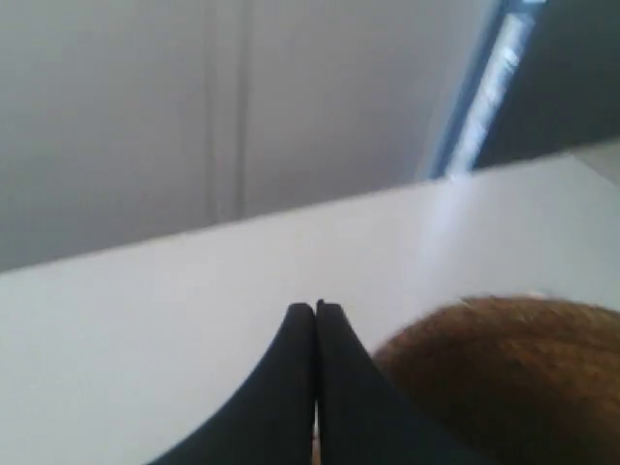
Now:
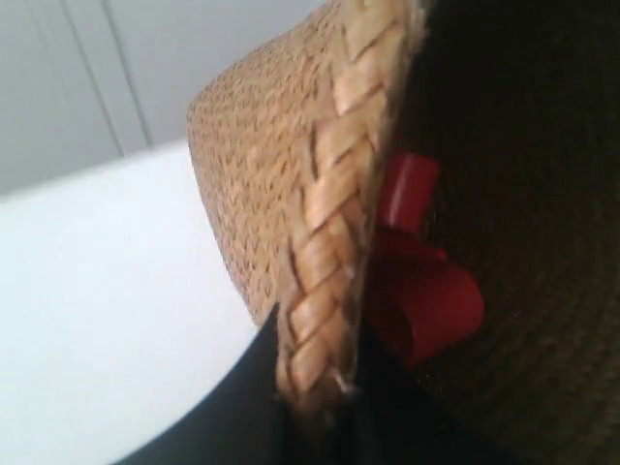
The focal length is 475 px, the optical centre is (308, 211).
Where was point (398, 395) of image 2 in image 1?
on the gripper
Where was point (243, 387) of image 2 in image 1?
on the gripper
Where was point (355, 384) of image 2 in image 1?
on the gripper
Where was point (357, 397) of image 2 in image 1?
on the gripper
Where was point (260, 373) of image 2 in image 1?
on the gripper
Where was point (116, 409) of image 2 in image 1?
out of view
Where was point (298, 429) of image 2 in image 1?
on the gripper
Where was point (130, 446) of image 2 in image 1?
out of view
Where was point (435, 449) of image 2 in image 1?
on the gripper
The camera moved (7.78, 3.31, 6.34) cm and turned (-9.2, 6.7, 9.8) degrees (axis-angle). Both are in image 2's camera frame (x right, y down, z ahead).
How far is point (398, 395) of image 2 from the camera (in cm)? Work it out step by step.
Match in image 1: it moves with the camera, so can't triangulate
Depth by eye ≈ 7.7 cm
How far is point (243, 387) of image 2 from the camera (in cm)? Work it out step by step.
Match in image 1: it moves with the camera, so can't triangulate
Depth by eye ≈ 7.8 cm
